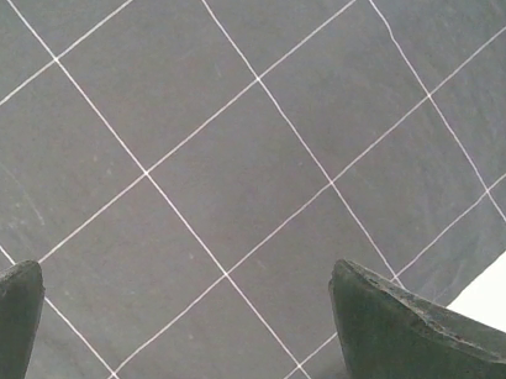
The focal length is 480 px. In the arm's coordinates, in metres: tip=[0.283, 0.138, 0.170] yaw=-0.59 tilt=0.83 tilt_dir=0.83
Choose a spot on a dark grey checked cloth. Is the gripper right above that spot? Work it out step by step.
Dark grey checked cloth: pixel (185, 112)
Going straight down, the gripper lands at: (143, 221)
Offset right in the image ~ 0.027 m
Offset up in the image ~ 0.069 m
Image right, in the arm's axes = (cos(yaw), sin(yaw)) = (cos(-0.59), sin(-0.59)) = (0.831, -0.556)
Image up, in the arm's axes = (-sin(yaw), cos(yaw)) = (0.556, 0.831)
Move = offset right * image right + offset up * image up = 0.027 * (0.831, -0.556) + 0.069 * (0.556, 0.831) = (0.061, 0.042) m
New position = tip + move = (0.283, 0.138) + (0.061, 0.042) = (0.344, 0.180) m
Length of the move = sqrt(0.061**2 + 0.042**2) = 0.074 m
Lined up (within 0.02 m)? 0.074 >= 0.02, so no
